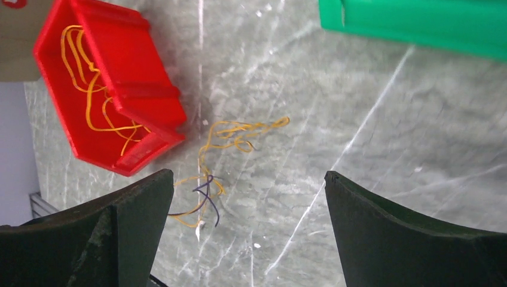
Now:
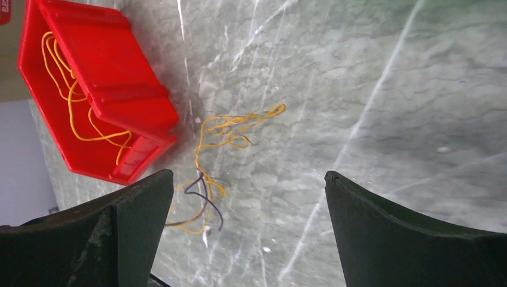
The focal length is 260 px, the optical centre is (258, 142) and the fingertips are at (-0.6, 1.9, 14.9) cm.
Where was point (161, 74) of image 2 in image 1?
[174, 76]
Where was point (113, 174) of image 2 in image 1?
[116, 165]
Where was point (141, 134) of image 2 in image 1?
[153, 130]
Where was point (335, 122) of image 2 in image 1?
[331, 138]
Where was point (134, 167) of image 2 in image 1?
[138, 160]
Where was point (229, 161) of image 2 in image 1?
[231, 162]
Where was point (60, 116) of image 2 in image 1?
[70, 104]
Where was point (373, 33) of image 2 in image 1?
[371, 69]
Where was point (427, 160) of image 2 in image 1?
[404, 177]
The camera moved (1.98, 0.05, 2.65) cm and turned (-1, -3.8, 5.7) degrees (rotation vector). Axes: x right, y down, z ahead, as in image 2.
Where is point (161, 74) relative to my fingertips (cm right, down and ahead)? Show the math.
Same point in image 1: (174, 76)
Lens distortion: small
With the camera's turn undone = (174, 76) rotated by (1, 3.8, -5.7) degrees = (186, 80)
Shift in x = 186 − 161 = 25 px
Pixels from centre = 186 − 258 = -72 px
Depth = (focal length × move right − pixels from centre × move ahead) / shift = (260 × 1.98 − (-72) × 2.65) / 25 = (514.8 − (-190.8)) / 25 = 705.6 / 25 = 28.2 cm
Right of the camera = (x − centre x) × depth / focal length = (161 − 258) × 28.2 / 260 = -10.5 cm
Down from the camera = (y − centre y) × depth / focal length = (74 − 142) × 28.2 / 260 = -7.4 cm
From the fingertips = (right, down, depth) − fingertips = (-10.5, -7.4, 28.2) − (-0.6, 1.9, 14.9) = (-9.9, -9.3, 13.3) cm
Between the fingers? no
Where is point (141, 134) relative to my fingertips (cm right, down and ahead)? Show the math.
Same point in image 1: (153, 130)
Lens distortion: small
With the camera's turn undone = (153, 130) rotated by (1, 3.8, -5.7) degrees = (172, 135)
Shift in x = 172 − 141 = 31 px
Pixels from centre = 172 − 258 = -86 px
Depth = (focal length × move right − pixels from centre × move ahead) / shift = (260 × 1.98 − (-86) × 2.65) / 31 = (514.8 − (-227.9)) / 31 = 742.7 / 31 = 24.0 cm
Right of the camera = (x − centre x) × depth / focal length = (141 − 258) × 24.0 / 260 = -10.8 cm
Down from the camera = (y − centre y) × depth / focal length = (134 − 142) × 24.0 / 260 = -0.7 cm
From the fingertips = (right, down, depth) − fingertips = (-10.8, -0.7, 24.0) − (-0.6, 1.9, 14.9) = (-10.2, -2.6, 9.1) cm
Between the fingers? no
